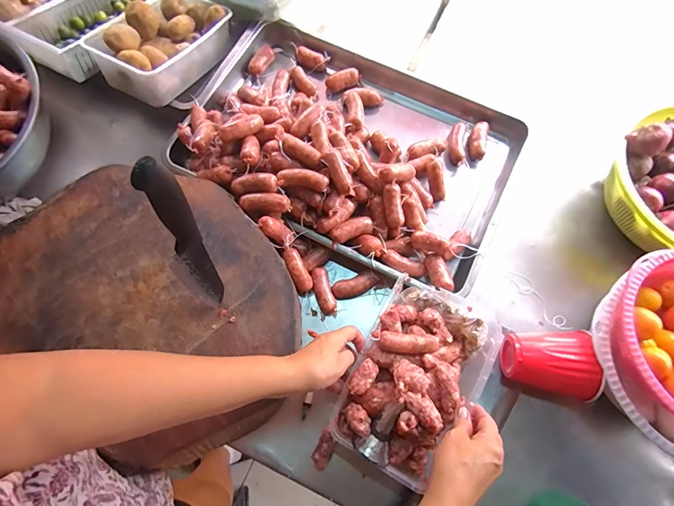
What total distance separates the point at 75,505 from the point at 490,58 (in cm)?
228.4

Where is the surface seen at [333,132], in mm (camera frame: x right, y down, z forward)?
(-5, -203, 620)

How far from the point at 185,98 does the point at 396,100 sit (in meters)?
0.425

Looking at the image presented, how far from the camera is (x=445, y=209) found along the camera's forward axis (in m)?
0.668

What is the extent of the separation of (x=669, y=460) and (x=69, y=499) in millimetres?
772

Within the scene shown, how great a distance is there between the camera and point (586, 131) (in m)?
1.986

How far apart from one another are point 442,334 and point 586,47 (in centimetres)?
245.4

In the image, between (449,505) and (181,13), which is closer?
(449,505)

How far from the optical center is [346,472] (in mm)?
535

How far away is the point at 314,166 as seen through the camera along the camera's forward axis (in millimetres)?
592

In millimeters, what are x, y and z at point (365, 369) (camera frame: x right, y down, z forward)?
(38, 155, 492)

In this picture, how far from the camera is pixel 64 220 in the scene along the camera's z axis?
0.555m

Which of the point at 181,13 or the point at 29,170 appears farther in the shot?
the point at 181,13

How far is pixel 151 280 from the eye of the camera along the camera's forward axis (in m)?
0.527

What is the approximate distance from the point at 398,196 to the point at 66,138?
0.660 metres

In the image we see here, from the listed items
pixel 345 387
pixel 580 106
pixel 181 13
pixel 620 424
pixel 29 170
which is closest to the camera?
pixel 345 387

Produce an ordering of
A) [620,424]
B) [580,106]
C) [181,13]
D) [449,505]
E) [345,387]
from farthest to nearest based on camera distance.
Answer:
[580,106], [181,13], [620,424], [345,387], [449,505]

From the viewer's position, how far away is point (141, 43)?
2.206 ft

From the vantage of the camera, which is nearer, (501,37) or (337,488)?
(337,488)

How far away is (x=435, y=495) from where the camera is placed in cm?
37.4

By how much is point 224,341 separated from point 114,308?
163mm

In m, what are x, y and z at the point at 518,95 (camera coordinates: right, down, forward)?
(0.926, -0.804, 1.879)

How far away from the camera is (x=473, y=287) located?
1.937 ft
